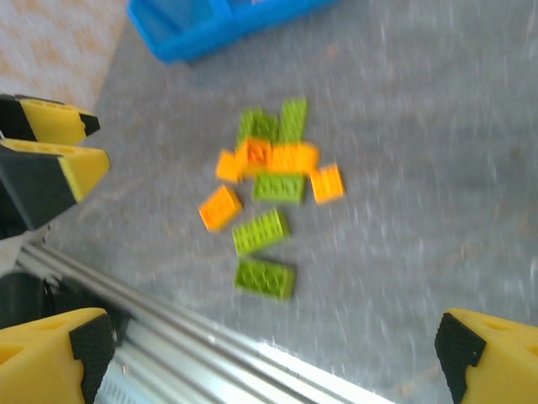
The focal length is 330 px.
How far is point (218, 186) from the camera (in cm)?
44.5
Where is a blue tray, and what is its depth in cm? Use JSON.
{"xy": [172, 29], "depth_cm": 54.6}
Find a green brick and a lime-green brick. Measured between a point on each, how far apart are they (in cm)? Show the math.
Green brick: pixel (266, 278), depth ≈ 34.8 cm
Lime-green brick: pixel (271, 187), depth ≈ 38.6 cm
Gap in the image plane ≈ 9.8 cm
Depth gap = 38.6 - 34.8 = 3.8 cm
Straight-line distance = √(gap in the image plane² + depth gap²) = √(9.8² + 3.8²) = 10.5 cm
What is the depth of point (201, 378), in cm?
38.2
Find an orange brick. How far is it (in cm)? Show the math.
Position in the image: (328, 185)
Opposite edges: (322, 169), (332, 199)
Size in pixels = √((332 - 322)² + (199 - 169)²) = 32 px
Physical size ≈ 3.5 cm
Depth = focal length · physical size / size in pixels = 330 · 3.5 / 32 = 36.1 cm
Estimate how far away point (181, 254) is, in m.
0.45
